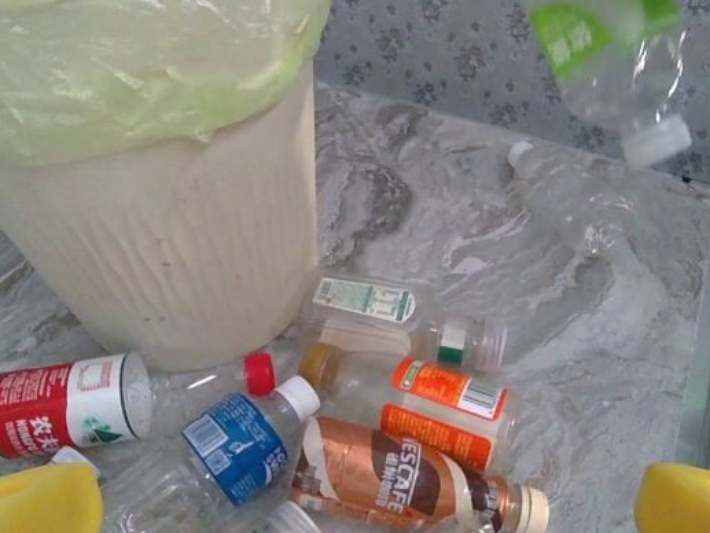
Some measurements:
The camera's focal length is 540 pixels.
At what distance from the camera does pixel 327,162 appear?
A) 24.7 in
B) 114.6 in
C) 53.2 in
A)
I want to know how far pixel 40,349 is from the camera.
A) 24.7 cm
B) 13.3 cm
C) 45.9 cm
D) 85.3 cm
C)
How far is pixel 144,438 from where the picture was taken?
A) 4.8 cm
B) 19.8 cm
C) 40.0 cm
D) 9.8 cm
C)
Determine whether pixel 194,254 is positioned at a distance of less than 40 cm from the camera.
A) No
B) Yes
B)
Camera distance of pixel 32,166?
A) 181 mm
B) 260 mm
B)
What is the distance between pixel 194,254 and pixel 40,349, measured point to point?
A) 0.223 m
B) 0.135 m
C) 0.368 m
A)
